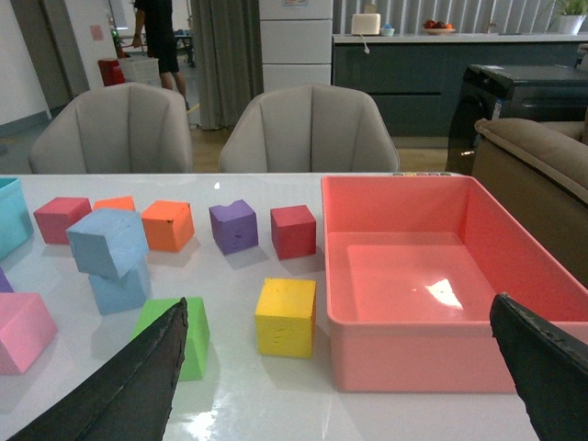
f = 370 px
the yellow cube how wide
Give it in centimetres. Around 6.2 centimeters across.
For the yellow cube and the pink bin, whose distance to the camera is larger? Looks like the yellow cube.
